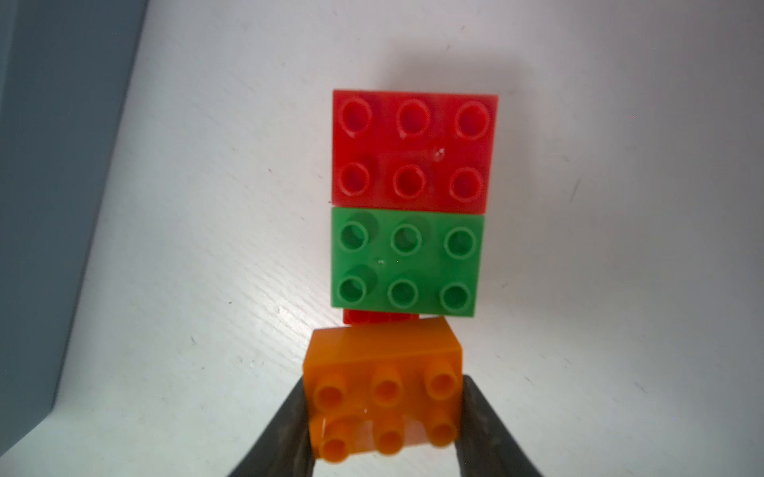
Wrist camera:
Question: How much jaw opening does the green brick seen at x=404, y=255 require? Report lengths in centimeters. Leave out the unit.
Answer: 2.9

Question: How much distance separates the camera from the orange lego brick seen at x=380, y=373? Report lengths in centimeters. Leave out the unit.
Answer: 7.1

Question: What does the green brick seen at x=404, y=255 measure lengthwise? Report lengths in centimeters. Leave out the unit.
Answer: 4.5

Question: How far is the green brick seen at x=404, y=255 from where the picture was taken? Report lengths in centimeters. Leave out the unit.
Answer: 8.0

